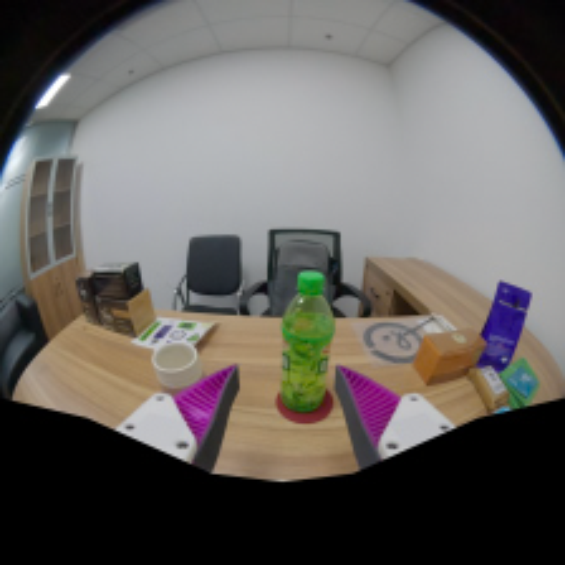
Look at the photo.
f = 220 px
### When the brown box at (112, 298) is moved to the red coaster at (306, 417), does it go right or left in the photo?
right

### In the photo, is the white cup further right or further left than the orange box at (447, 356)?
left

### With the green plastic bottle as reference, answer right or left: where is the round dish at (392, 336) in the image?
right

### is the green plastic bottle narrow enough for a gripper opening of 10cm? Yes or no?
Yes

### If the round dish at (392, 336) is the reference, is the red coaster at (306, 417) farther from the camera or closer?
closer

